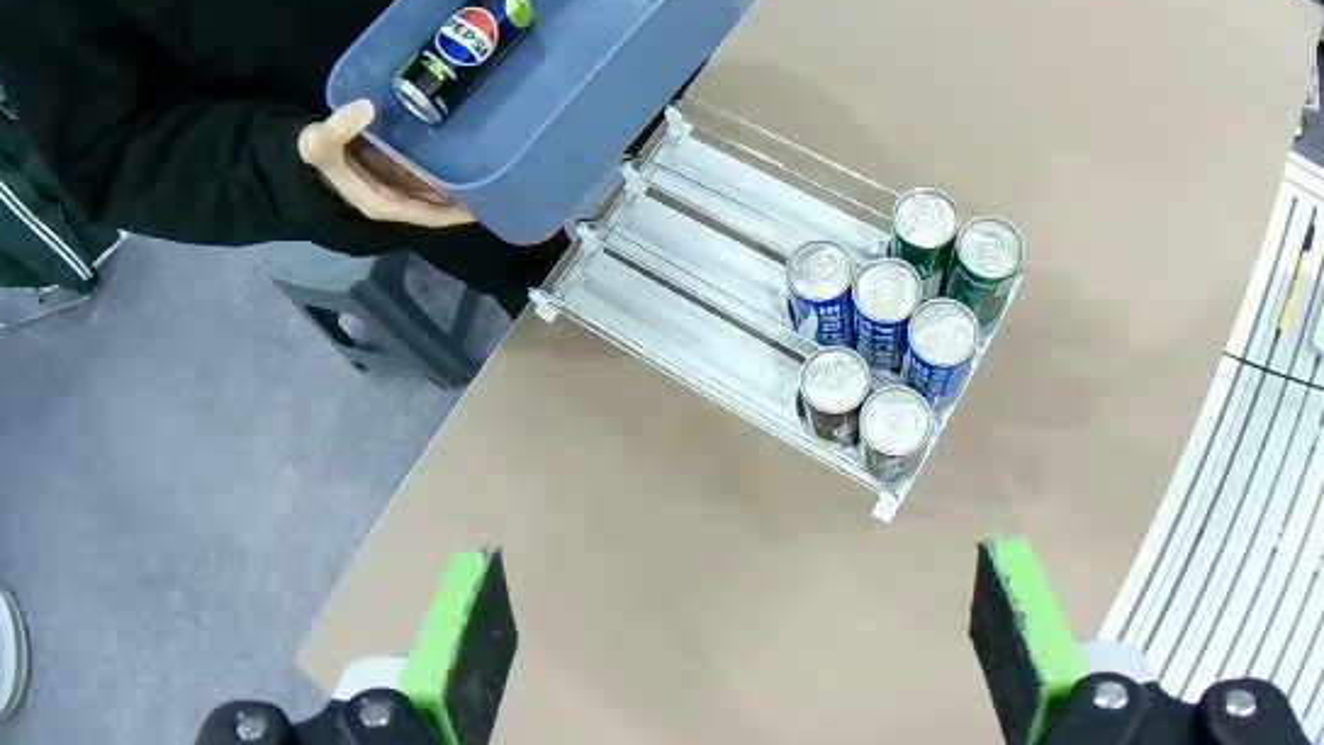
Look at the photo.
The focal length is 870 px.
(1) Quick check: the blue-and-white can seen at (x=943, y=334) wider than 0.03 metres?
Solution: Yes
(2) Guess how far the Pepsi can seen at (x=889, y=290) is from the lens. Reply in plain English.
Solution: The camera is separated from the Pepsi can seen at (x=889, y=290) by 0.633 metres.
